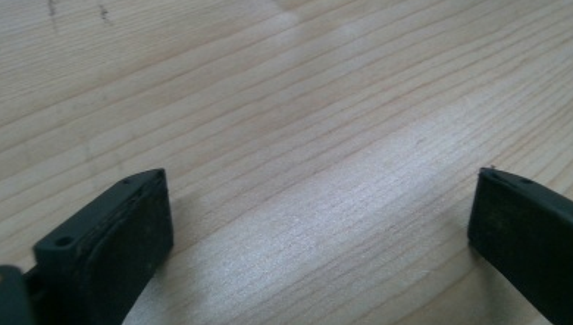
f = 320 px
[INFO] the point at (x=11, y=97) depth from viewpoint: 121 millimeters
[INFO] depth to the point at (x=8, y=41): 135 millimeters
[INFO] the point at (x=487, y=81) depth estimate: 124 millimeters
[INFO] lens-to-point at (x=379, y=55) distance: 130 millimeters
